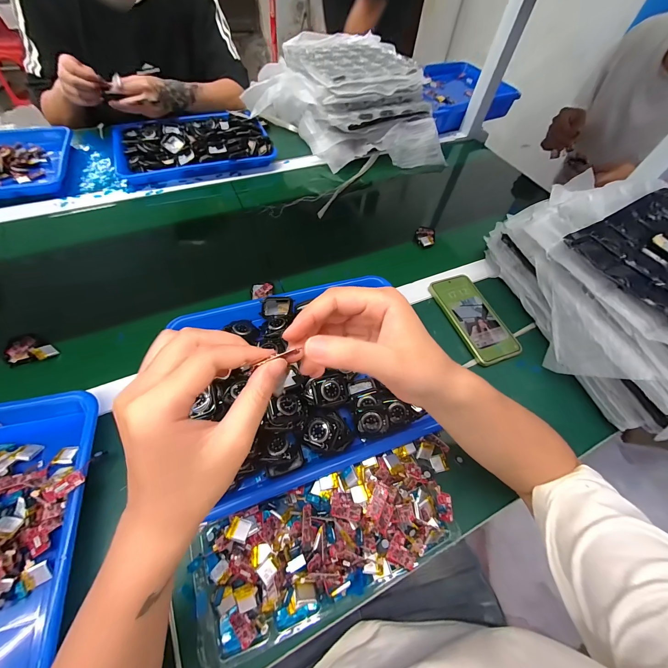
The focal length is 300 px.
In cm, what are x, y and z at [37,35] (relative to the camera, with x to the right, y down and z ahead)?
(-68.9, -69.4, 69.0)

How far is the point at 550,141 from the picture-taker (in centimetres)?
69.1

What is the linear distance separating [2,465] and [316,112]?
0.79 meters

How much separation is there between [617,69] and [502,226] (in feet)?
1.91

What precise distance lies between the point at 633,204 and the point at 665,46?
471 mm

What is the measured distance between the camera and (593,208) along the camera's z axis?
40.5cm

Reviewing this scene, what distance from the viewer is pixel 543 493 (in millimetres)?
273

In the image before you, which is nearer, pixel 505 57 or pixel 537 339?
pixel 537 339

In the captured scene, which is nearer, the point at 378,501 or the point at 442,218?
the point at 378,501

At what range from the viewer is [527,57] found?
1013 millimetres

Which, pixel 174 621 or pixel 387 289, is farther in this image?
pixel 174 621

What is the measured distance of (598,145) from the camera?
706 mm

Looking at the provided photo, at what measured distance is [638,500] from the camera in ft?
1.78

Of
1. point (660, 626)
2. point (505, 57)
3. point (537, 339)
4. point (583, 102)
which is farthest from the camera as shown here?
point (583, 102)

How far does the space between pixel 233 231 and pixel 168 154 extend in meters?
0.46

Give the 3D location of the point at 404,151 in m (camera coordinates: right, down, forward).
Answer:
(0.163, -0.421, 0.684)

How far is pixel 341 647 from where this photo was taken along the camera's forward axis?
0.38m

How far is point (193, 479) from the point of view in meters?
0.16

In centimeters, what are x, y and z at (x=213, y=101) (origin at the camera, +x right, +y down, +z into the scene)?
(-29.9, -57.5, 73.5)

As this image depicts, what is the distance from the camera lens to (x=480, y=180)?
0.84 metres

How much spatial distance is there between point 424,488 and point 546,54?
4.532ft

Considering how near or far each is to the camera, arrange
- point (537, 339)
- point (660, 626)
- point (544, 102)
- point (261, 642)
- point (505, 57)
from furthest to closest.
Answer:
point (544, 102), point (505, 57), point (537, 339), point (261, 642), point (660, 626)

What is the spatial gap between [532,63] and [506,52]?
543 millimetres
